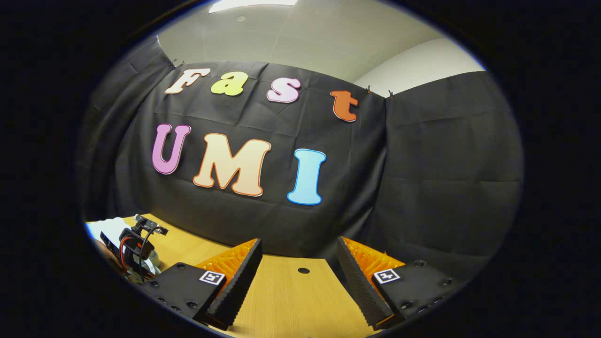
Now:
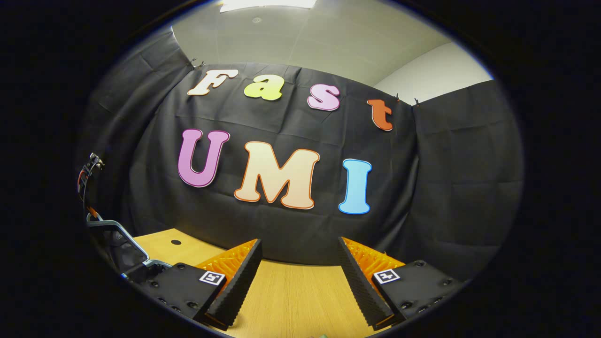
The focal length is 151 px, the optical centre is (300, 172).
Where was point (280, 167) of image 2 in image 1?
[232, 156]
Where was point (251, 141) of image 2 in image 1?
[210, 133]
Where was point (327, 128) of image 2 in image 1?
[282, 119]
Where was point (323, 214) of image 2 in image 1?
[272, 202]
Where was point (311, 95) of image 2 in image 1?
[271, 88]
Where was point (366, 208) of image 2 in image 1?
[317, 199]
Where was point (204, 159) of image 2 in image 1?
[171, 150]
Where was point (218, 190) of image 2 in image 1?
[181, 177]
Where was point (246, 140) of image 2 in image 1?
[206, 132]
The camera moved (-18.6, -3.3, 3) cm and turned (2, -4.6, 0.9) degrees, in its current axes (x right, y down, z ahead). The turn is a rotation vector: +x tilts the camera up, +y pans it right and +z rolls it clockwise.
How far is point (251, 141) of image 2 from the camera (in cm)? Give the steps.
Same point in image 1: (210, 133)
Lens distortion: too large to triangulate
Depth ≈ 67.4 cm
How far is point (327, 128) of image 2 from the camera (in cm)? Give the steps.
Same point in image 1: (282, 119)
Lens distortion: too large to triangulate
Depth ≈ 76.6 cm
